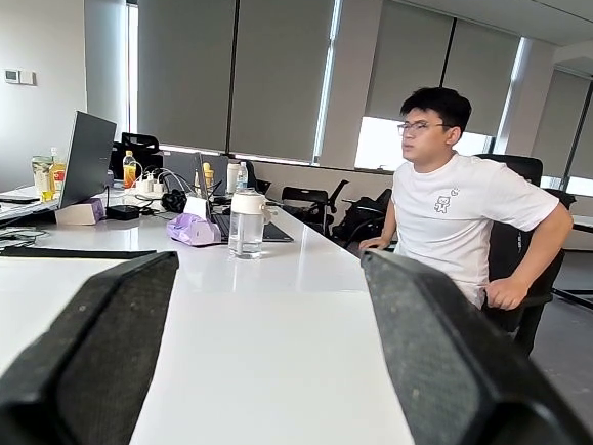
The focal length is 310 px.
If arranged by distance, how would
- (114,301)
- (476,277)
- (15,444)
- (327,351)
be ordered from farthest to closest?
(476,277)
(327,351)
(114,301)
(15,444)

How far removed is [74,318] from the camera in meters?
0.058

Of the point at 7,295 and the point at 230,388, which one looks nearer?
the point at 230,388

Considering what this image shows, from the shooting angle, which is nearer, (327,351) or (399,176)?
(327,351)

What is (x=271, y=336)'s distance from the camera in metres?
0.405

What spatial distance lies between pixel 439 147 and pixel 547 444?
106.1 cm

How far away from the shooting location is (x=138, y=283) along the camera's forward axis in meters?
0.074

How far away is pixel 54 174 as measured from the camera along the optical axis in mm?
982

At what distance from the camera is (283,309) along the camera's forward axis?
19.18 inches

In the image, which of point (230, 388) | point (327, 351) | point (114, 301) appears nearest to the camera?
point (114, 301)

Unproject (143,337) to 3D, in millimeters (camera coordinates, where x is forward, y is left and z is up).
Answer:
(76, 39, -29)

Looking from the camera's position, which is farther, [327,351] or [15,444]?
[327,351]

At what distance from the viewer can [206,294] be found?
50.5 cm

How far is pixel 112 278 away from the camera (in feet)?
0.223

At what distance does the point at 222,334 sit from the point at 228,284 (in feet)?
0.554

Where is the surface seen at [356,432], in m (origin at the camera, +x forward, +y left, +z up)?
(0.271, -0.054, -0.187)

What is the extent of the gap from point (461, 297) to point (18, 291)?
1.910ft

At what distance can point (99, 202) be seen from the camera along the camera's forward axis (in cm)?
90.1

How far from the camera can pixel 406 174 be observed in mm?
1102

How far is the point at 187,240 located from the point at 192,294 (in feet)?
0.894

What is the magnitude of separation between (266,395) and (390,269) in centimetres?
27.5

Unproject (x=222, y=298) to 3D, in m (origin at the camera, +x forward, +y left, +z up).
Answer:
(0.496, 0.121, -0.125)

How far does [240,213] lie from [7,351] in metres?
0.458
